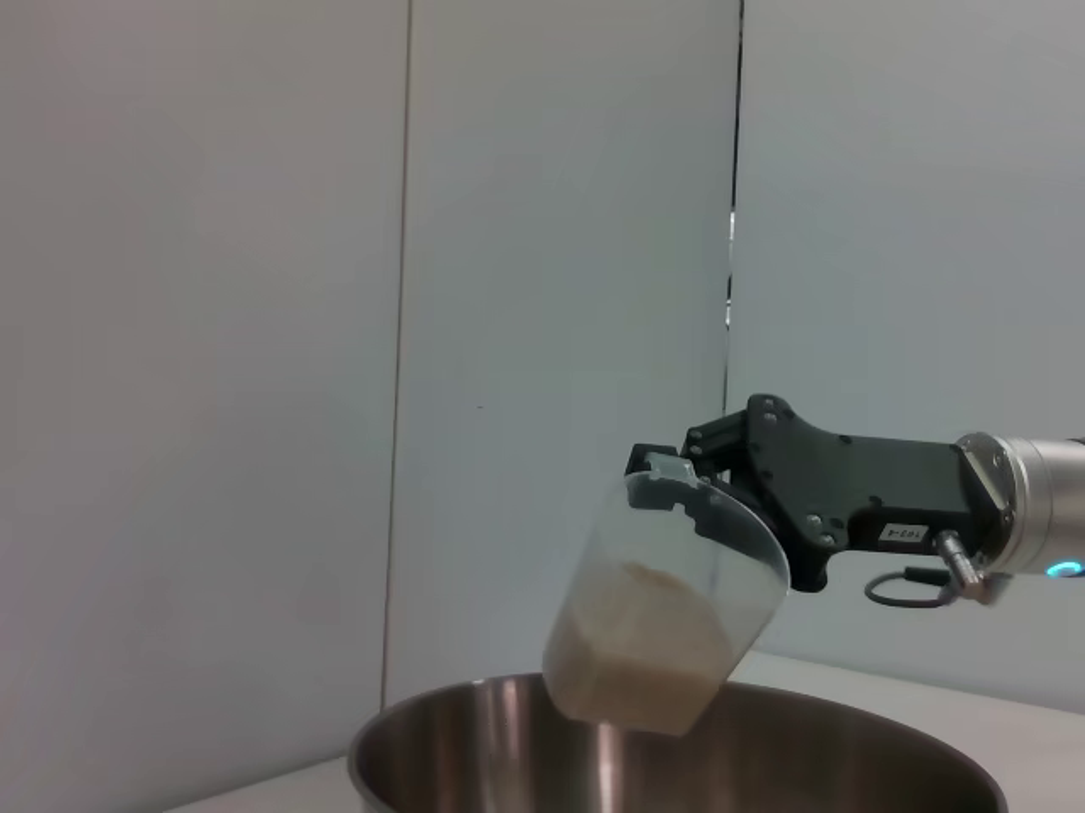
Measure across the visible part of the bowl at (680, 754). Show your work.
Actual span ≈ 21.9 cm
Edge pixels: (353, 743), (943, 743)
Span in the image = 943 - 353 = 590 px
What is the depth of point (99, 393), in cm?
51.3
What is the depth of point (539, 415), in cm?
79.0
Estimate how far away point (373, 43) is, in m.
0.645
